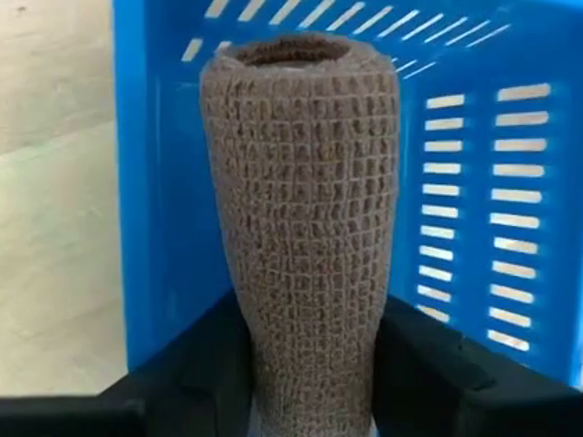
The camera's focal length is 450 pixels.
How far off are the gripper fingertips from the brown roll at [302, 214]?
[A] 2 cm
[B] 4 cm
[B]
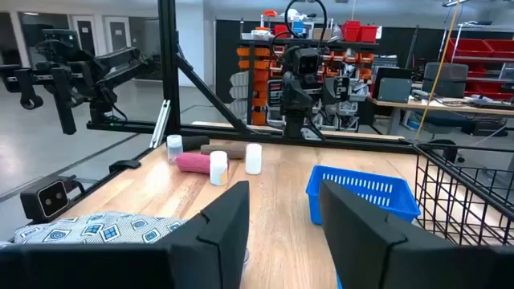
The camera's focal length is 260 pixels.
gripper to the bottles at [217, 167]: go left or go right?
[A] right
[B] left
[B]
